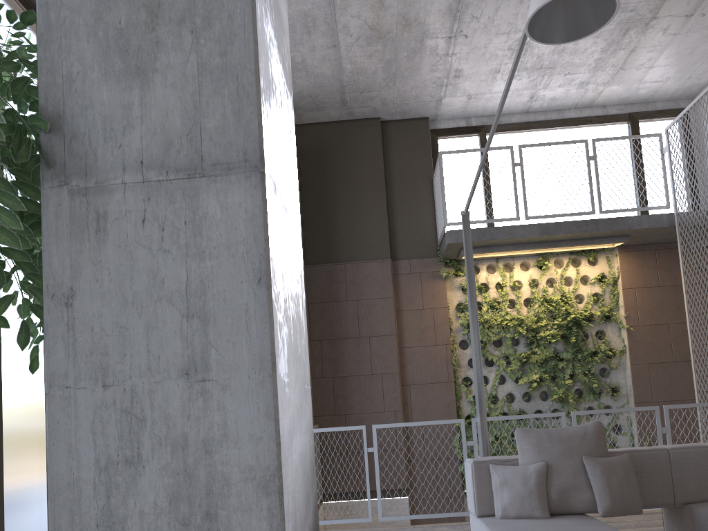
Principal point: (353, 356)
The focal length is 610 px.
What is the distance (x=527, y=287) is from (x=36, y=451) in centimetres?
631

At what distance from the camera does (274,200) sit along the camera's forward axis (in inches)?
45.3

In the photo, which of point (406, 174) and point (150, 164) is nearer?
point (150, 164)

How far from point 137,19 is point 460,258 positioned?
7155 millimetres

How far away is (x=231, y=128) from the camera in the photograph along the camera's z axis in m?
1.08

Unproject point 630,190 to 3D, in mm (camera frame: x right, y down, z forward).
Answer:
(3793, -2285, 8326)

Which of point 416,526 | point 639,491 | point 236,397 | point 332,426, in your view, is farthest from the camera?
point 332,426

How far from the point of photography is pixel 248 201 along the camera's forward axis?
106 centimetres

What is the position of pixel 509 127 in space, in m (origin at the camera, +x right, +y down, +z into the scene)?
(2.18, -3.20, 8.47)

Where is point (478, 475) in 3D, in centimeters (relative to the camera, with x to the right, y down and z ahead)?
(80, 76, 387)

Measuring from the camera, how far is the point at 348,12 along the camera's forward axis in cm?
606

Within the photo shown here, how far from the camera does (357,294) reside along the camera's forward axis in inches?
318

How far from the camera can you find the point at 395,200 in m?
8.31

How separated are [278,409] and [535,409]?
754cm

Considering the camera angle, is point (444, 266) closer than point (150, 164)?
No

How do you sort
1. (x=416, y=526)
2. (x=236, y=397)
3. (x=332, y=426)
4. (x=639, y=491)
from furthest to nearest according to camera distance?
1. (x=332, y=426)
2. (x=416, y=526)
3. (x=639, y=491)
4. (x=236, y=397)

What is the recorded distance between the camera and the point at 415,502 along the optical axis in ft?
26.1

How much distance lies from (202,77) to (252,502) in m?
0.76

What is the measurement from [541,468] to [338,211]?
5439 millimetres

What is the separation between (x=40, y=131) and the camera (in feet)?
3.59

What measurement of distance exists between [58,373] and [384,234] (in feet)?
24.1

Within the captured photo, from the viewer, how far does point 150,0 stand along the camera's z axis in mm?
1104
